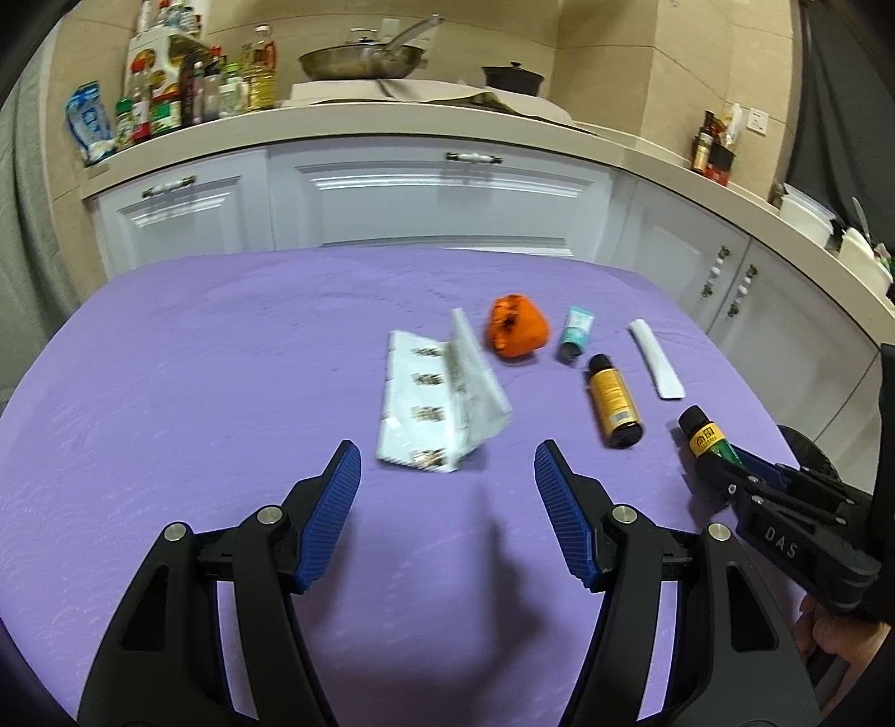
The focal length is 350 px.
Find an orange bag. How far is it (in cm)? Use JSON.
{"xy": [517, 329], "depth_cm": 23.1}
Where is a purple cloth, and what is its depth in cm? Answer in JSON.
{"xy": [203, 385], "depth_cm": 19.6}
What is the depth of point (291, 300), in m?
0.284
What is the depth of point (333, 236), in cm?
63.8
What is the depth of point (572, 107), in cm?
92.8
